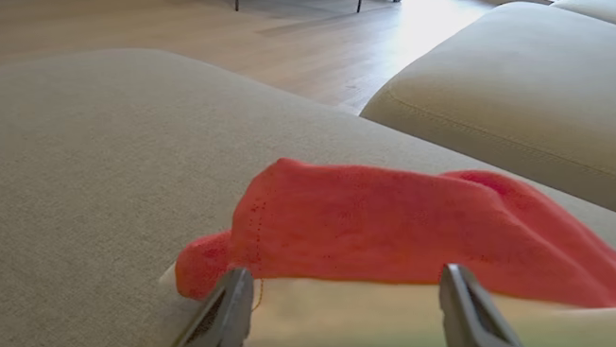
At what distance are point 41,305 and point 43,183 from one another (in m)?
0.10

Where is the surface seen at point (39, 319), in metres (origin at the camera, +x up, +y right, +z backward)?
(-0.066, -0.121, -0.214)

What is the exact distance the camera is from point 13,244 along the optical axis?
250 millimetres

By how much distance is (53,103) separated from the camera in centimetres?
39.5

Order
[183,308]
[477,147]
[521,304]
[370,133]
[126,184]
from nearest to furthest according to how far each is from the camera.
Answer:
[521,304], [183,308], [126,184], [370,133], [477,147]

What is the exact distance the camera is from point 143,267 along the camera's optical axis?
24.1 cm

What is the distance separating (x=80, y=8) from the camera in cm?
193.0

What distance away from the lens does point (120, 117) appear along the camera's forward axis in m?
0.38

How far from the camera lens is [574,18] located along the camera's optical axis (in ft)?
3.94

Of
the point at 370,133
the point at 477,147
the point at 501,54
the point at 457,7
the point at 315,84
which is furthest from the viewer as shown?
the point at 457,7

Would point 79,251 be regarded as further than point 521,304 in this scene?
Yes

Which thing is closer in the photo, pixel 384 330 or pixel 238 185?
pixel 384 330

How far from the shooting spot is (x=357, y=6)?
2.54 meters

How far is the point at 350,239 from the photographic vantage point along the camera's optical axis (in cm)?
15.8

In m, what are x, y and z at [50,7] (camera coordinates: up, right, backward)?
(0.635, -0.984, -1.884)

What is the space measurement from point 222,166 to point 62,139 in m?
0.12

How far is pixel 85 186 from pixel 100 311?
4.06 inches

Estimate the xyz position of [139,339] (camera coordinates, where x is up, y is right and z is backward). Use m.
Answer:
(-0.073, -0.074, -0.207)

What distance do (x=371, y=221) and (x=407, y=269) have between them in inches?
0.81

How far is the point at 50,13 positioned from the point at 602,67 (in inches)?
72.08

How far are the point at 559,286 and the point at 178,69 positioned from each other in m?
0.45

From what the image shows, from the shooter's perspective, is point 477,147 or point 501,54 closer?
point 477,147

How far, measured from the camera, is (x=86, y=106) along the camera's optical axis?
1.304ft
